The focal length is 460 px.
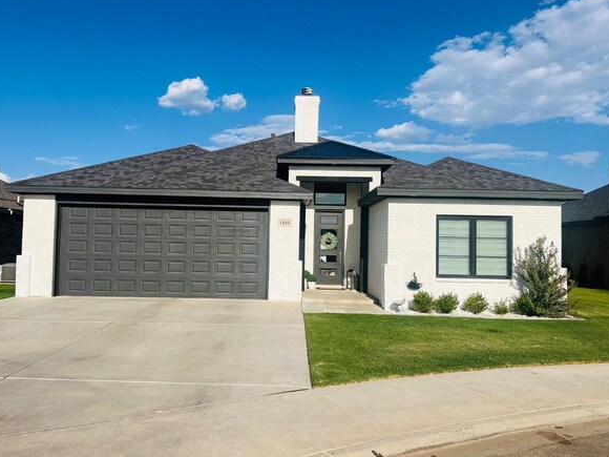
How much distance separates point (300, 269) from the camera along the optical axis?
1377 cm

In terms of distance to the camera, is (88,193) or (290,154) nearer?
(88,193)

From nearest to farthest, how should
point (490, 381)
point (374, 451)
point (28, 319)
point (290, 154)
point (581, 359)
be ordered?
point (374, 451) < point (490, 381) < point (581, 359) < point (28, 319) < point (290, 154)

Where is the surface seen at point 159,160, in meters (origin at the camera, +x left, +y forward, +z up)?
(5.39, 16.94, 2.53)

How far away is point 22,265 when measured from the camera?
13.6 m

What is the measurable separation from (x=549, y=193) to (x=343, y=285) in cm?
790

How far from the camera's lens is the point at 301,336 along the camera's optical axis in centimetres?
924

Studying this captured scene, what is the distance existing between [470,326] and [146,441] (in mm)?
8487

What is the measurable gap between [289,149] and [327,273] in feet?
19.7

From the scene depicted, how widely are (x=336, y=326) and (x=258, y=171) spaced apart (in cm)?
747

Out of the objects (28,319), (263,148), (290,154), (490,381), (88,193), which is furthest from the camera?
(263,148)

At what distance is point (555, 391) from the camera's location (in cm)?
633

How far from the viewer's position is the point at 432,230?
13131 millimetres

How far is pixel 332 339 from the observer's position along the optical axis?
8887 millimetres

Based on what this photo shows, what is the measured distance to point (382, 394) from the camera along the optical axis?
19.5 ft

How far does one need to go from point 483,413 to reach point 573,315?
9269 millimetres

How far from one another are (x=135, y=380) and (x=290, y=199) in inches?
333

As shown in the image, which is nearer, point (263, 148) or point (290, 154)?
point (290, 154)

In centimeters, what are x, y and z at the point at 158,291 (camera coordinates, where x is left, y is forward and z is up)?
(447, 1395, -192)

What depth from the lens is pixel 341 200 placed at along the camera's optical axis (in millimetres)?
17924

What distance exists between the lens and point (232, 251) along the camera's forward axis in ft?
46.2

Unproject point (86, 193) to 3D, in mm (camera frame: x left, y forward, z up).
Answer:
(6584, 13775, 1047)
